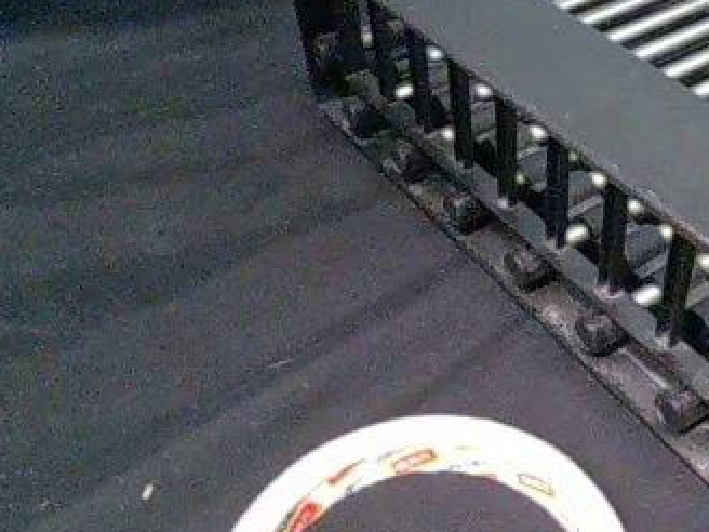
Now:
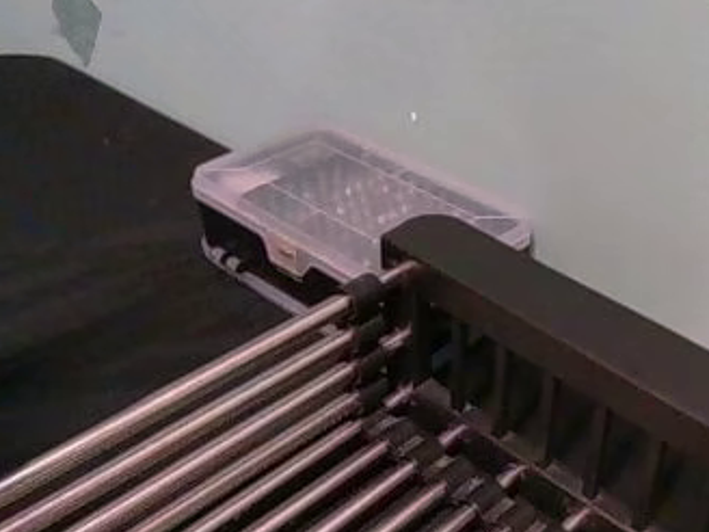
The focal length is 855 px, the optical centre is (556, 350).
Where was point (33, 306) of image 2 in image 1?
out of view
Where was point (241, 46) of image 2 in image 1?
out of view
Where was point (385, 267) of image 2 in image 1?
out of view
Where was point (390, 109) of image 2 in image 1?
out of view
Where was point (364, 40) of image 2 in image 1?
out of view
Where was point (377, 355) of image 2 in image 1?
out of view
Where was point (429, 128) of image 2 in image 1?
out of view
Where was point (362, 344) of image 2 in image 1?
out of view
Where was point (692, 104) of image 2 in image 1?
out of view
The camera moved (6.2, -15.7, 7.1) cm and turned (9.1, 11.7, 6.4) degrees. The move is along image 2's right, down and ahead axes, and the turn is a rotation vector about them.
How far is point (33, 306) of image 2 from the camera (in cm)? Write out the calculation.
Match in image 1: out of view, so can't triangulate
Depth by eye ≈ 41.7 cm
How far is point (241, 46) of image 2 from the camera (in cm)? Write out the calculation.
Match in image 1: out of view, so can't triangulate
Depth by eye ≈ 50.8 cm
